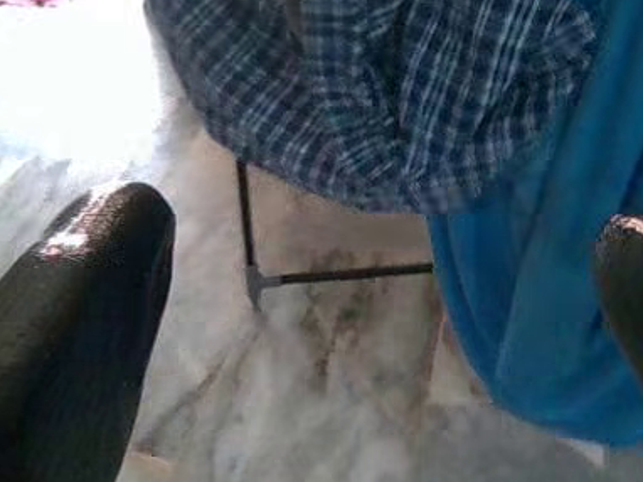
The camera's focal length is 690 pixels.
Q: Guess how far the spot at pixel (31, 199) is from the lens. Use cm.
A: 131.7 cm.
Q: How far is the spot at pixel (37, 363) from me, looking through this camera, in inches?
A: 2.5 in.
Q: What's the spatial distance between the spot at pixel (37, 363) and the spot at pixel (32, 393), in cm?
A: 0.3 cm.
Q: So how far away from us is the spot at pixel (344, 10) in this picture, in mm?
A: 408 mm.
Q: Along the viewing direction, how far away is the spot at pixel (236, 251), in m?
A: 1.202 m.
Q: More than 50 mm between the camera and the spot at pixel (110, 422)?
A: Yes.
